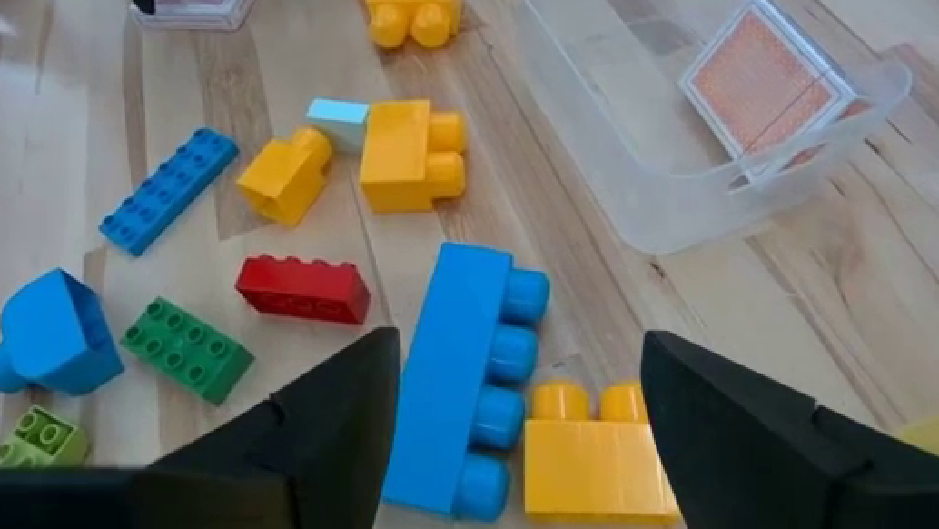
When the gripper slides sideways to push the yellow brick at (282, 179), which side of the gripper trails, right or left, from the camera's view?
right
Would the long blue plastic brick at (186, 173) have to move rightward in the picture to reach its centre?
yes
